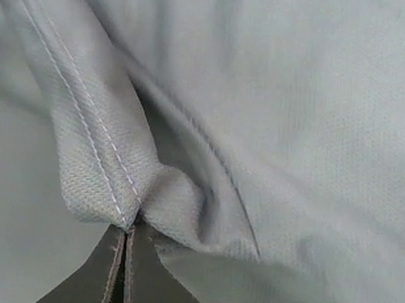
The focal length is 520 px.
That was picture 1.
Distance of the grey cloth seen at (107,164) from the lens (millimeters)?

132

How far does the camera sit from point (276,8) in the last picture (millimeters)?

190

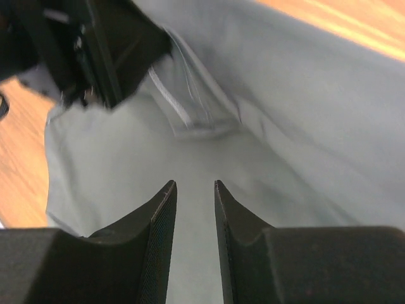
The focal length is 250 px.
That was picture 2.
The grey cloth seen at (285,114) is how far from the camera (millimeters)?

182

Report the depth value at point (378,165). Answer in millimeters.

155

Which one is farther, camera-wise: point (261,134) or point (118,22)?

point (261,134)

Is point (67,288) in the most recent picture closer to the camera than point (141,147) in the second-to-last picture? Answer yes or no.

yes

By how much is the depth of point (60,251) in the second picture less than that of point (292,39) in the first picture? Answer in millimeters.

151

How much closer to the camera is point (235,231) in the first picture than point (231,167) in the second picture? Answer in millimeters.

29

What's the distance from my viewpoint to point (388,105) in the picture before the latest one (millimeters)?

178

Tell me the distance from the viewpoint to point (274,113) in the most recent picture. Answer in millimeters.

185

